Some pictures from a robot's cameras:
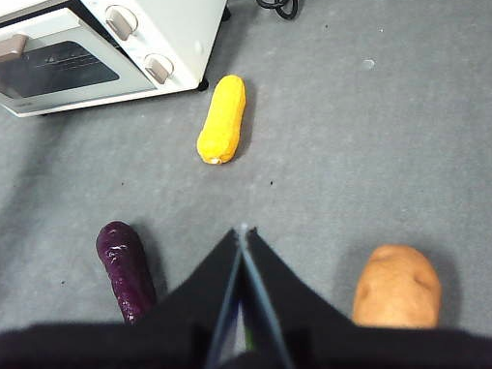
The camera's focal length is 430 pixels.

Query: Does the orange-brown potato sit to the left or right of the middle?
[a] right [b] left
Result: [a] right
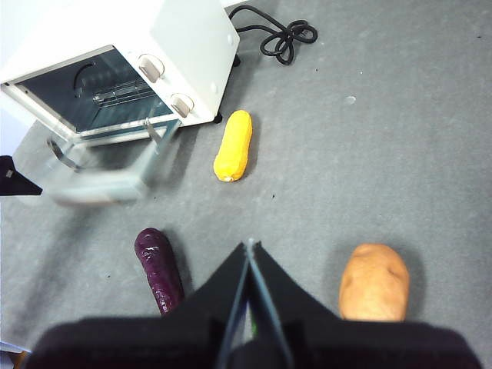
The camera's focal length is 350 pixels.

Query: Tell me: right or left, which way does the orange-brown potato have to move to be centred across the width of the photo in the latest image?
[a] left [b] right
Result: [a] left
